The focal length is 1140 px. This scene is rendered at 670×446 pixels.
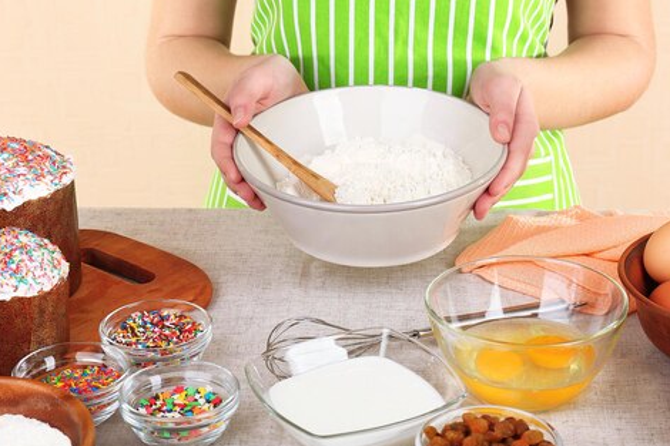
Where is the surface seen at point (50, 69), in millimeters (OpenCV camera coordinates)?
(-723, -392, 2921)

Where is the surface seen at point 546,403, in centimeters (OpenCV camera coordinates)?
(19, 17, 104)

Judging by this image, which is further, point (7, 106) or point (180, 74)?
point (7, 106)

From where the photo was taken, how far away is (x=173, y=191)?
3019mm

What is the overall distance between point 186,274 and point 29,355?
0.25m

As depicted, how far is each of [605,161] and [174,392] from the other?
2.01m

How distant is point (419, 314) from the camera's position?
122 cm

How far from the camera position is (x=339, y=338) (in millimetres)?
1104

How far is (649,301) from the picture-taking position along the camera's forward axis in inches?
42.4

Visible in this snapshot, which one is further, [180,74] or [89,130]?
[89,130]

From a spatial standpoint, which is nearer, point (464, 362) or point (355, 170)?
point (464, 362)

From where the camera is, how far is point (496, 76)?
1466 millimetres

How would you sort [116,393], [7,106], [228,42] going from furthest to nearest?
[7,106] > [228,42] > [116,393]

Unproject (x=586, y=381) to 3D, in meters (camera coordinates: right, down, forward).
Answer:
(0.23, 0.14, 1.04)

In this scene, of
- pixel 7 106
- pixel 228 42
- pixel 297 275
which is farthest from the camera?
pixel 7 106

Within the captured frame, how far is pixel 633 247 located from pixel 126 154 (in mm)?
2018

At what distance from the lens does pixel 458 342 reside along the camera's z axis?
1045 mm

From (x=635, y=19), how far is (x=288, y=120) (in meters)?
0.61

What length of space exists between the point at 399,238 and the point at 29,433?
0.45 metres

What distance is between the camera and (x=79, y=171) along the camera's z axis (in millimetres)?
3007

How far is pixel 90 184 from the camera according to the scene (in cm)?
303

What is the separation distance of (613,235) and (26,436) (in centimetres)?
69

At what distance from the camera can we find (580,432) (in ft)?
3.37
